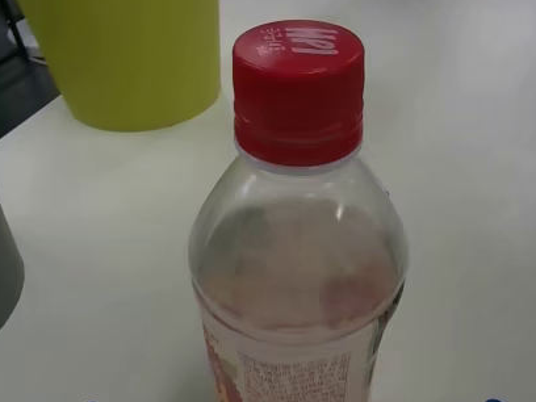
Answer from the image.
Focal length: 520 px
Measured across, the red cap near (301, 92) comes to 2.9 centimetres.
